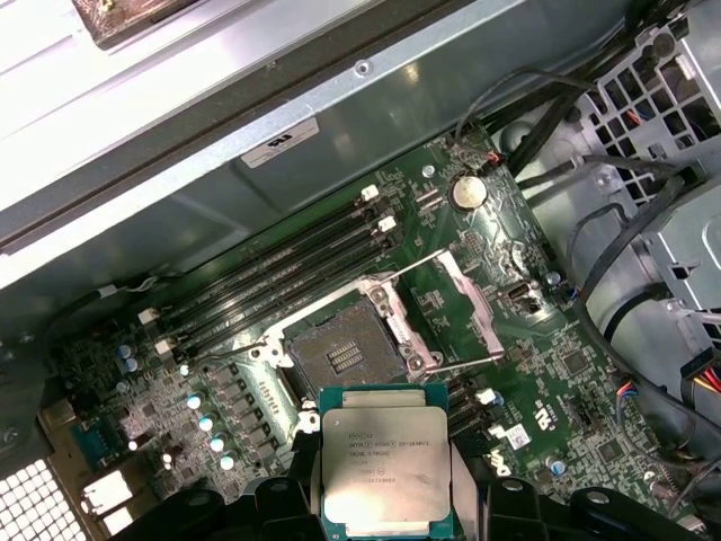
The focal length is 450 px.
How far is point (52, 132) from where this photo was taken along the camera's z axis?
294 mm

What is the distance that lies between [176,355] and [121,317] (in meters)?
0.047

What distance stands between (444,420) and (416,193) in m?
0.161

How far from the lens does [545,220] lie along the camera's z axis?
0.940ft

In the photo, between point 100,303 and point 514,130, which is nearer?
point 100,303

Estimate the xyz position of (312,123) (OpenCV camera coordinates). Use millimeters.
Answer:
(-17, -54, 157)

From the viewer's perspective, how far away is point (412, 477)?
141mm

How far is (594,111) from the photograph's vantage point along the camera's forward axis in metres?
0.270

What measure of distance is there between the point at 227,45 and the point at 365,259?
0.173 metres

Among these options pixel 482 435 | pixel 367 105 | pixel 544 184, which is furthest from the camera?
pixel 544 184

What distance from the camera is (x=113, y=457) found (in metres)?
0.263

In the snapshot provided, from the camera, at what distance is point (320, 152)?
193mm

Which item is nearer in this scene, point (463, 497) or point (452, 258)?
point (463, 497)

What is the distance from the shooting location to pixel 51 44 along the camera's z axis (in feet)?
0.962

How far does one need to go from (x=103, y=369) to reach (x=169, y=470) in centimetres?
7.4

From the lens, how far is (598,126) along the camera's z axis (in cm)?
27.4

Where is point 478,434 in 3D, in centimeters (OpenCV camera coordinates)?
(7.0, 9.4, 26.2)

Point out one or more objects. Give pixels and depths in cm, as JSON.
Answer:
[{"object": "cover", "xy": [482, 315], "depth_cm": 24.7}, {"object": "green board", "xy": [541, 396], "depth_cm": 27.1}]
